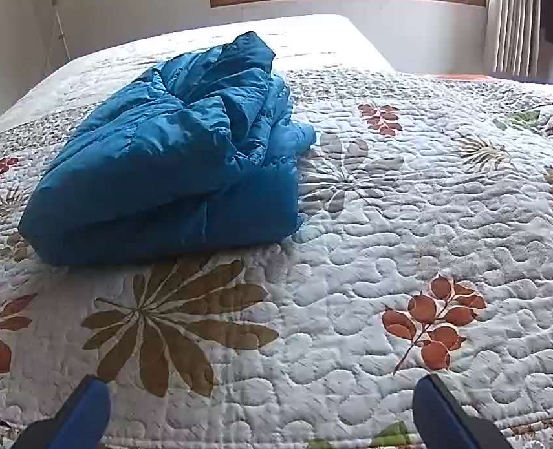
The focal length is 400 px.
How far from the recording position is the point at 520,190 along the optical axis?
1.115ft

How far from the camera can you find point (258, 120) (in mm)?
315

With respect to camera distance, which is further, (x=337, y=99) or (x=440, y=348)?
(x=337, y=99)

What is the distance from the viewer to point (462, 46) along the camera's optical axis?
1815 mm

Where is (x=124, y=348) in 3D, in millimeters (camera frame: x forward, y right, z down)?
(249, -105, 84)

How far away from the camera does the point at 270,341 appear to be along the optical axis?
0.246 m

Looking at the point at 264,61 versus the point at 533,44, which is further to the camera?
the point at 533,44

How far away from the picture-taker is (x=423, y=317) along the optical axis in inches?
9.90

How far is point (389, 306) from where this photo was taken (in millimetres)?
261

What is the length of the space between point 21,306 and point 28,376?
0.083m

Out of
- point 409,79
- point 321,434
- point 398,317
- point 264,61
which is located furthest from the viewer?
point 409,79

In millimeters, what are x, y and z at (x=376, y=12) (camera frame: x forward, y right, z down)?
(1754, 502, -1084)

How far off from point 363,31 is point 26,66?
5.708ft

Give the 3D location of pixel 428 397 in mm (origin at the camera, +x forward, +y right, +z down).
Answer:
(105, 47, 51)

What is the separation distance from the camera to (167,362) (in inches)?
9.37

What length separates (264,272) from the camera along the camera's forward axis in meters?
0.296

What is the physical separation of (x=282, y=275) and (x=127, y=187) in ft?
0.429

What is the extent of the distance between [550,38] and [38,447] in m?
2.466

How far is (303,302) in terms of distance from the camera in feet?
0.885

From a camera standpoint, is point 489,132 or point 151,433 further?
point 489,132

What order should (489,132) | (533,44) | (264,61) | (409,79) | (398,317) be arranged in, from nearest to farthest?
(398,317)
(264,61)
(489,132)
(409,79)
(533,44)

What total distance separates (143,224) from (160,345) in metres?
0.097

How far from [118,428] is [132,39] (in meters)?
2.063
